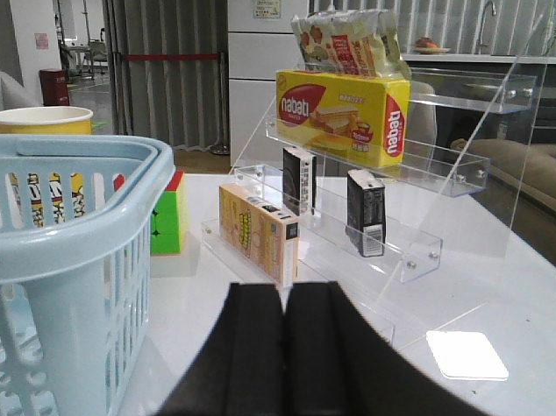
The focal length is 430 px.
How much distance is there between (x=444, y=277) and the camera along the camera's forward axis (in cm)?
54.6

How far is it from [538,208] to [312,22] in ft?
3.108

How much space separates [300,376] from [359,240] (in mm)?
352

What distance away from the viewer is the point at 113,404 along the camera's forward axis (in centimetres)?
31.2

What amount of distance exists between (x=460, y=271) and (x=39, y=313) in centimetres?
48.9

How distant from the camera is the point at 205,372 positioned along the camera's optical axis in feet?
0.256

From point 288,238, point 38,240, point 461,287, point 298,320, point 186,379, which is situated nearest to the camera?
point 186,379

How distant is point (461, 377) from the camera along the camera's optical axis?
0.385 metres

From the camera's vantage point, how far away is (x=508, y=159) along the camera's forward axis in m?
0.423

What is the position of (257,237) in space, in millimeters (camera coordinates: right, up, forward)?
(-25, -36, 521)

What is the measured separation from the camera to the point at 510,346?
42.6 centimetres

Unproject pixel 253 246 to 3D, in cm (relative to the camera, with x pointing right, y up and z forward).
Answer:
(-3.1, -4.8, 53.6)

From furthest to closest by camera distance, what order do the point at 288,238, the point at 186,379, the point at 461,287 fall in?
the point at 461,287, the point at 288,238, the point at 186,379

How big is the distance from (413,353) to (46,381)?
309mm

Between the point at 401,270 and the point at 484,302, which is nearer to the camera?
the point at 401,270

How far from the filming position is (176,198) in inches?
21.73

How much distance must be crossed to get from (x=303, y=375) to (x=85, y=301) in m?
0.193

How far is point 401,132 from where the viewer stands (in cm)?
46.2

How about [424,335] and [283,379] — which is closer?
[283,379]

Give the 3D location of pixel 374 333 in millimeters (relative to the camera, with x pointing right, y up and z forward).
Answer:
(20, -26, 89)

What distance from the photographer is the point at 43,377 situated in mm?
251

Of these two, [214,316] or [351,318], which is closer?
[351,318]

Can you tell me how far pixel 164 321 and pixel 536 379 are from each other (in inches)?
13.75
